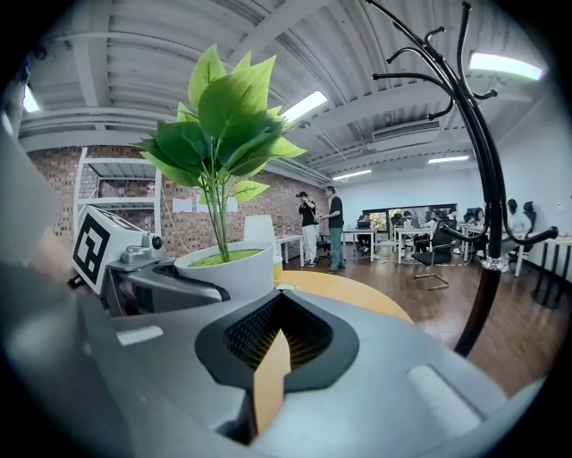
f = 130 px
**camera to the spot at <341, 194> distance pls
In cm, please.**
522.1 centimetres.

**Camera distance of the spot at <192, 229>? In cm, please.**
200.3 centimetres.

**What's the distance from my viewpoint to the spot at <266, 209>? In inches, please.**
124.9 inches.

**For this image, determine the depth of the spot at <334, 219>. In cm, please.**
266.8 centimetres.

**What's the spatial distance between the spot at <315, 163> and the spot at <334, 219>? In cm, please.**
204.8 centimetres.

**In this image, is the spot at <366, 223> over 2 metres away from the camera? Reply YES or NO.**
YES.

